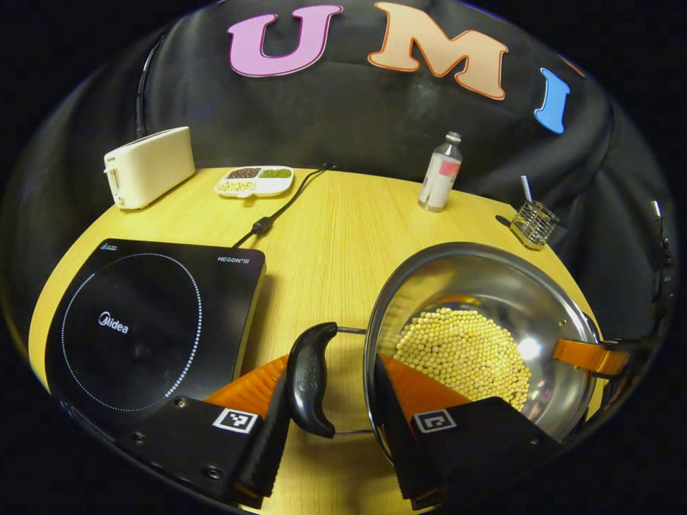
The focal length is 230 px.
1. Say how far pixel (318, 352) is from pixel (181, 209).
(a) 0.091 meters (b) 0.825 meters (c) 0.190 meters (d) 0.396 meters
(d)
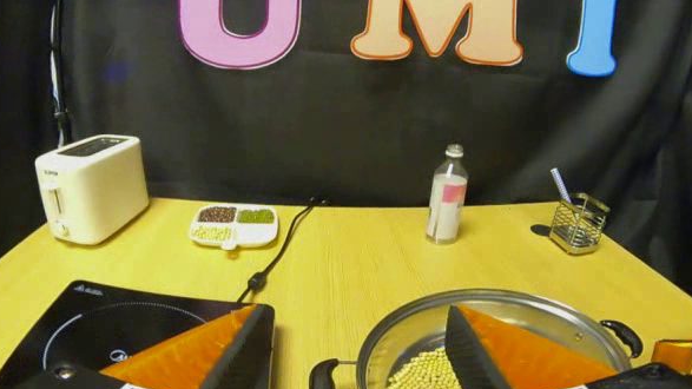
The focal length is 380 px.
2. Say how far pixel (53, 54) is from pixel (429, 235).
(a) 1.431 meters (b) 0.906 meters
(b)
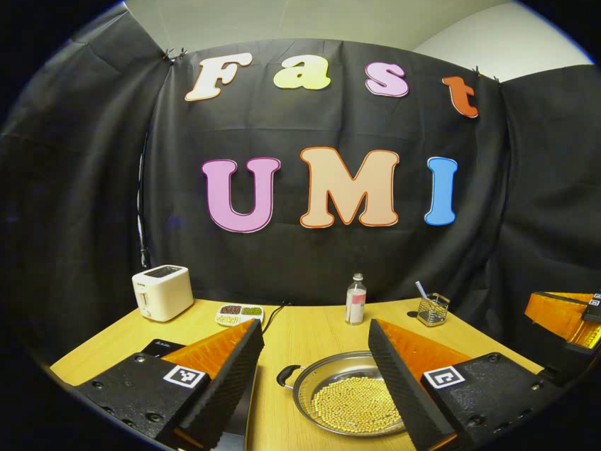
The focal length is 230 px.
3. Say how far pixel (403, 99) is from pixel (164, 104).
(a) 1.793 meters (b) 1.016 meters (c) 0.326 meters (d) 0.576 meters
(b)
